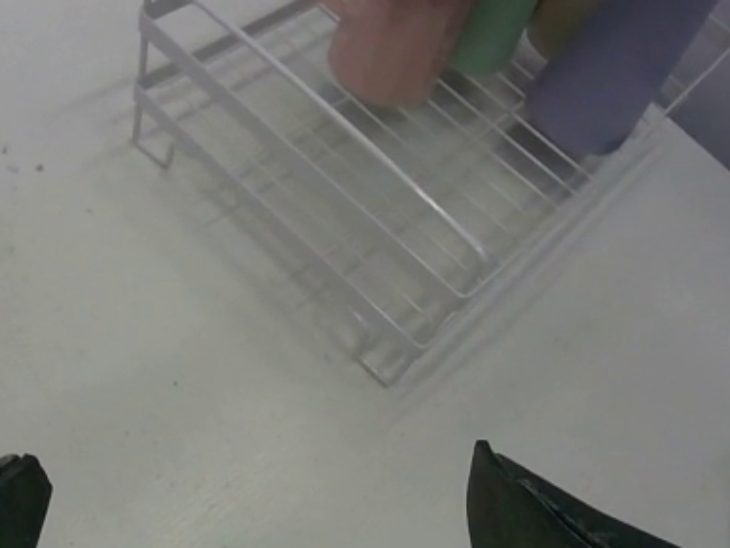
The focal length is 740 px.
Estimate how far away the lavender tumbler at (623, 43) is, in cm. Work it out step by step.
Real size ≈ 7.0 cm
Endpoints: (588, 15), (666, 78)
Size in pixels = √((666 - 588)² + (78 - 15)²) = 100 px
Distance = focal length · real size / size in pixels = 740 · 7.0 / 100 = 51.8 cm
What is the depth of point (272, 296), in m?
0.494
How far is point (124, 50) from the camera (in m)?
0.564
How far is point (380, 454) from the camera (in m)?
0.461
